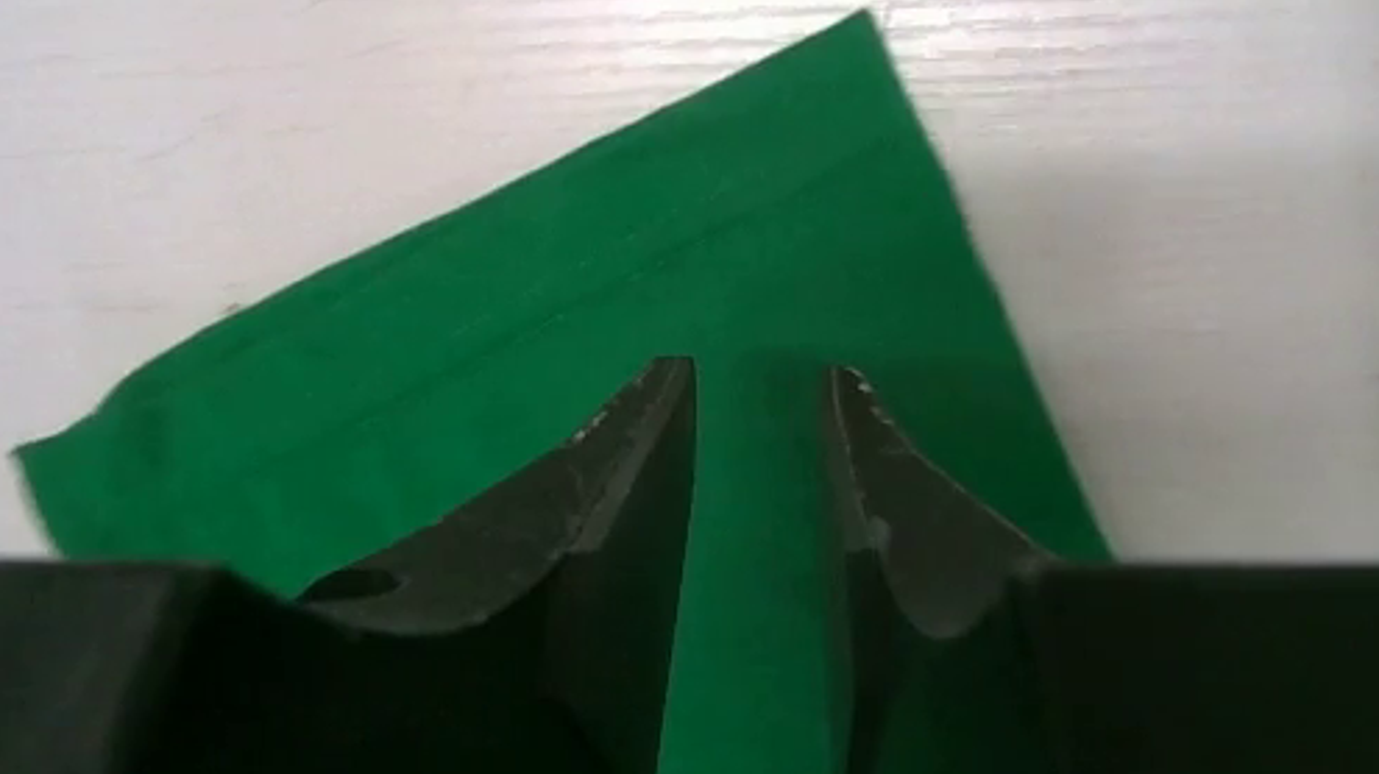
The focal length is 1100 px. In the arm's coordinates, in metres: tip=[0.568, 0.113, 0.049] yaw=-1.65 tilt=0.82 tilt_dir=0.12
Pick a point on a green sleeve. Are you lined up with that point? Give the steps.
Green sleeve: at (600, 285)
Spot straight below the gripper: (794, 361)
Offset right in the picture ≈ -0.033 m
Offset up in the picture ≈ 0.011 m
Picture right, in the arm's axes = (cos(yaw), sin(yaw)) = (cos(-1.65), sin(-1.65)) = (-0.079, -0.997)
Picture up, in the arm's axes = (-sin(yaw), cos(yaw)) = (0.997, -0.079)
Move = offset right × picture right + offset up × picture up = -0.033 × (-0.079, -0.997) + 0.011 × (0.997, -0.079) = (0.014, 0.032) m
Target = tip + move = (0.568, 0.113) + (0.014, 0.032) = (0.582, 0.145) m
Distance to move = √(0.014² + 0.032²) = 0.035 m
Lined up (within 0.02 m)? 0.035 ≥ 0.02, so no
